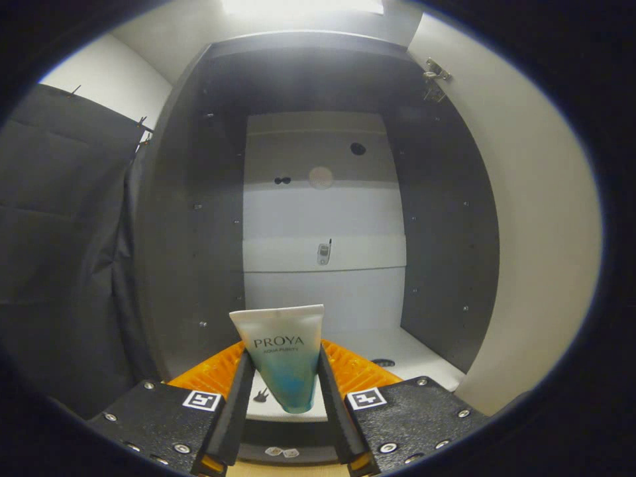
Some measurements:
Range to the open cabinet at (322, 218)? 17.5 in.
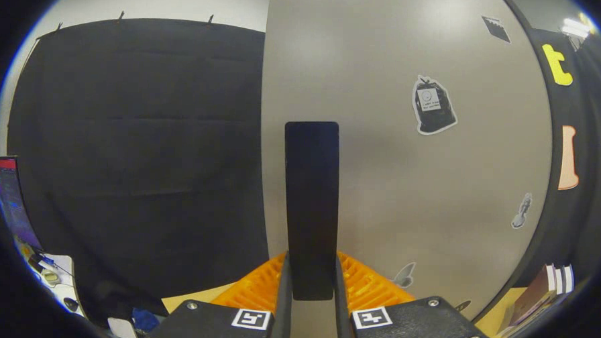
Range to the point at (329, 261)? 4.7 in.
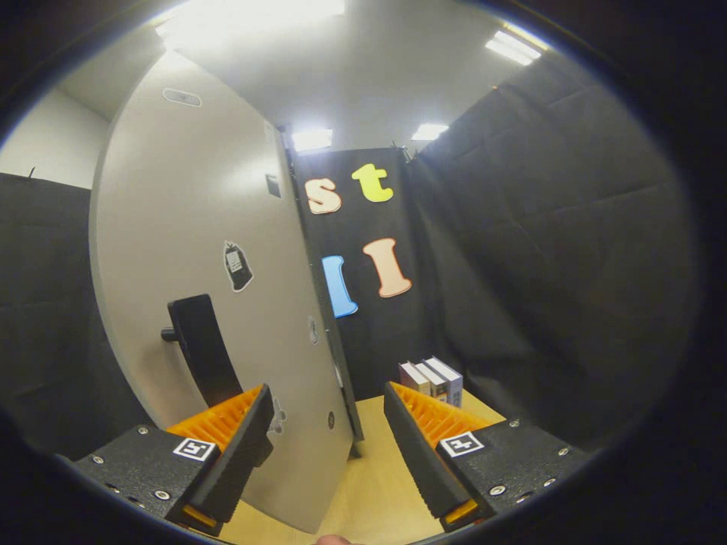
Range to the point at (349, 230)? 46.8 in.
